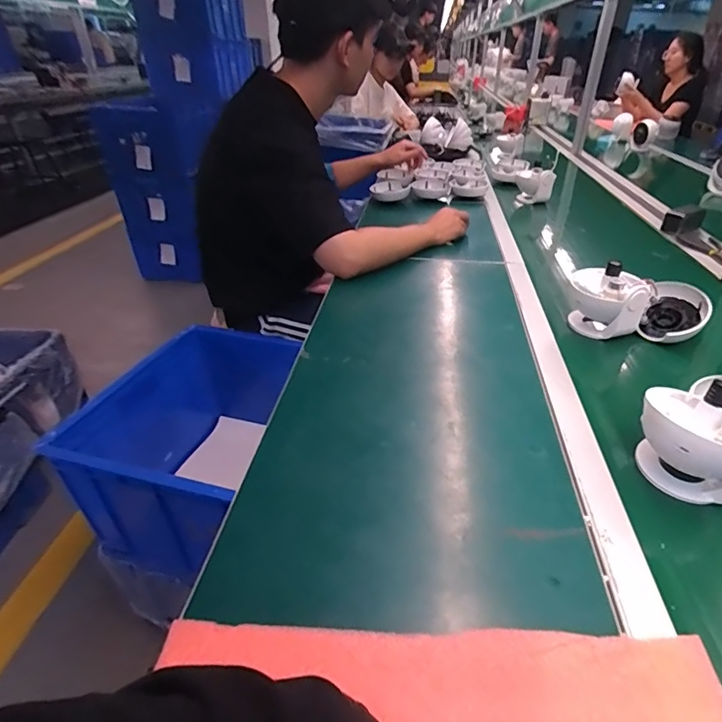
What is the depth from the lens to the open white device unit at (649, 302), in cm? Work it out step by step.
Opposite edges: (569, 295), (713, 305)
Physical size across the view ≈ 23.6 cm
Apparent size = √((713 − 569)² + (305 − 295)²) = 144 px
Focal length ≈ 450 px
Distance from the camera = focal length × physical size ÷ apparent size = 450 × 23.6 ÷ 144 = 73.8 cm
